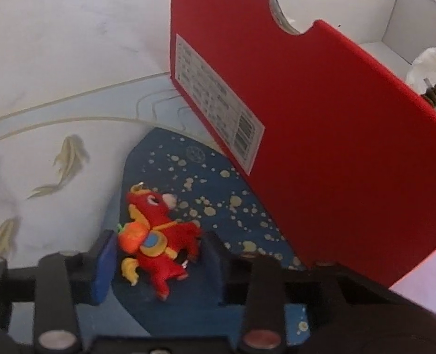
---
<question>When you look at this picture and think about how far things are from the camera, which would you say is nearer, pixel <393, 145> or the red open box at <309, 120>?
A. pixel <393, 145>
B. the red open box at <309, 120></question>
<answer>A</answer>
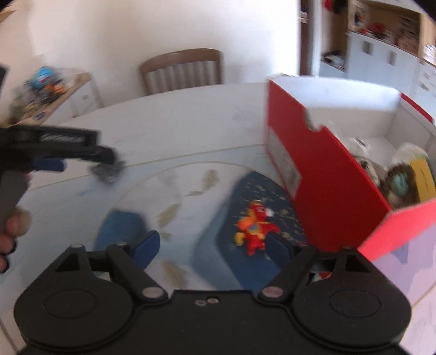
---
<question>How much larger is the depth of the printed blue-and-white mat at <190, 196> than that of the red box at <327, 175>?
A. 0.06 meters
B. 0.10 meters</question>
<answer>B</answer>
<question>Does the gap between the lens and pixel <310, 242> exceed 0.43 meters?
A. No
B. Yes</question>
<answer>A</answer>
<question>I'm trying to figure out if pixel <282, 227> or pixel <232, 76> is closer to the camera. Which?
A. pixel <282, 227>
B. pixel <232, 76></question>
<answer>A</answer>
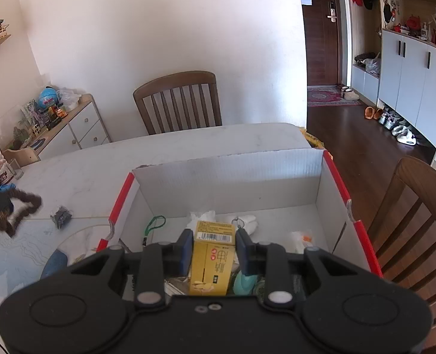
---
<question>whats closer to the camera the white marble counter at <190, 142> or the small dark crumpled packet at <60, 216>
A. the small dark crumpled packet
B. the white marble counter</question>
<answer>A</answer>
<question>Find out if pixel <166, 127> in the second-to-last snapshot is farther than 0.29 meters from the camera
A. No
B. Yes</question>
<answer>B</answer>
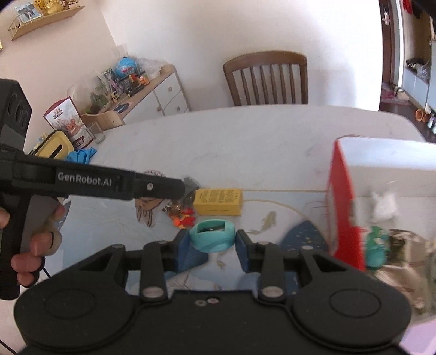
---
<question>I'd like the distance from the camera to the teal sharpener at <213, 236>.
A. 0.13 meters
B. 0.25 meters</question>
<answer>A</answer>
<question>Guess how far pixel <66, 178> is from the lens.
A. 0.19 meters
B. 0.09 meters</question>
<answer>B</answer>
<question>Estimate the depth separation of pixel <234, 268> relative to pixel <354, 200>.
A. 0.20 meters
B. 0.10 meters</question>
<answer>B</answer>
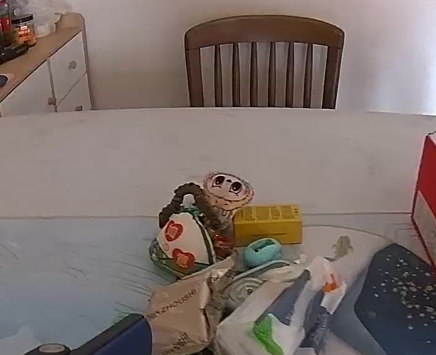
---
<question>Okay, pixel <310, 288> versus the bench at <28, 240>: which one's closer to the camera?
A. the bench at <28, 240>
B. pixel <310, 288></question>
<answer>B</answer>
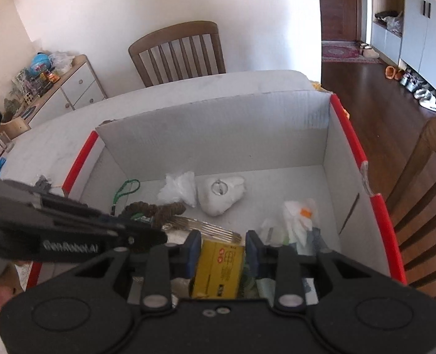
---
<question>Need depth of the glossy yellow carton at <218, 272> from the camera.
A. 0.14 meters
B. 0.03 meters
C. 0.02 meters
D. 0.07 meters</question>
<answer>A</answer>
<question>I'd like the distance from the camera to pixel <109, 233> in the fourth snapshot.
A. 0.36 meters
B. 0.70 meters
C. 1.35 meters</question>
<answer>A</answer>
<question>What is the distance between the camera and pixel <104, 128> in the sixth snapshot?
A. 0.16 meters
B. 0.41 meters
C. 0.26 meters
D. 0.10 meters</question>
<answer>C</answer>
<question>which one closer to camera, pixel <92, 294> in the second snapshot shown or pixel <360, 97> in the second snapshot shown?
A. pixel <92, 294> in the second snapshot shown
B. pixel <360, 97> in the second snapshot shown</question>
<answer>A</answer>
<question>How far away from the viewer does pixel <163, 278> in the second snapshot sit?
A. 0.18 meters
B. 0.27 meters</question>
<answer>A</answer>
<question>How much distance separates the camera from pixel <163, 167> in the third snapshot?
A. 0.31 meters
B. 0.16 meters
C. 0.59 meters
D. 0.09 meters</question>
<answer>A</answer>
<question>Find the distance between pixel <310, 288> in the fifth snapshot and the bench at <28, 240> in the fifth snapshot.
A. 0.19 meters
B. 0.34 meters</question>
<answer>B</answer>
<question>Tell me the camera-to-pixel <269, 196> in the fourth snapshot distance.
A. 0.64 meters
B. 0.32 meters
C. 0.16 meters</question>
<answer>B</answer>
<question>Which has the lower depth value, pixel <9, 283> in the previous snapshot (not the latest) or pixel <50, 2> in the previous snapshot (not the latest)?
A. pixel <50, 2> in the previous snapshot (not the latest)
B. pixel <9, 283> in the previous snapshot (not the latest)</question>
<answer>B</answer>
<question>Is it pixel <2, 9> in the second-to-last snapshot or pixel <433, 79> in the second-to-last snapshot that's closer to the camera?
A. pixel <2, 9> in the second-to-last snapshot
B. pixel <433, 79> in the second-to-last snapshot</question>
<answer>A</answer>
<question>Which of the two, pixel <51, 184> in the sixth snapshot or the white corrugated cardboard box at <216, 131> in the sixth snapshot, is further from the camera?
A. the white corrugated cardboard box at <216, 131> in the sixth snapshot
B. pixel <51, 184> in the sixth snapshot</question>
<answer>B</answer>
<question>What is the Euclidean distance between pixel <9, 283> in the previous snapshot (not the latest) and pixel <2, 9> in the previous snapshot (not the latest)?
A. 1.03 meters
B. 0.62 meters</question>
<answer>A</answer>
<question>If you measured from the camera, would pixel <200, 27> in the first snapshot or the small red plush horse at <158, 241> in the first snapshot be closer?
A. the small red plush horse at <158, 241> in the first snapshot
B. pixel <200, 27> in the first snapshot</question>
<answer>A</answer>
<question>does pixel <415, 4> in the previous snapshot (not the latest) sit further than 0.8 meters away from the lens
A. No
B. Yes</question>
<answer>B</answer>
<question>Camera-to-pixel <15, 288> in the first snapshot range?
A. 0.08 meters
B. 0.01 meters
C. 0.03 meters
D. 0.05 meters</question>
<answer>A</answer>
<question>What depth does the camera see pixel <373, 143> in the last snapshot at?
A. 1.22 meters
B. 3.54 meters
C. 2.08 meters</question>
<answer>A</answer>
